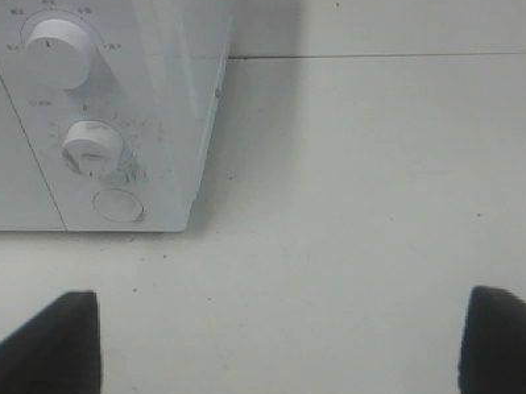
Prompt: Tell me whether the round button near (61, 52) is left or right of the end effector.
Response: Left, no doubt.

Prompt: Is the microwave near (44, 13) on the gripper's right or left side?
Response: left

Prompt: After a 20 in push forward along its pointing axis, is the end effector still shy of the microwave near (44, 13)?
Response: Nope

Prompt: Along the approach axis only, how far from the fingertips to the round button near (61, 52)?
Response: 10.4 in ahead.

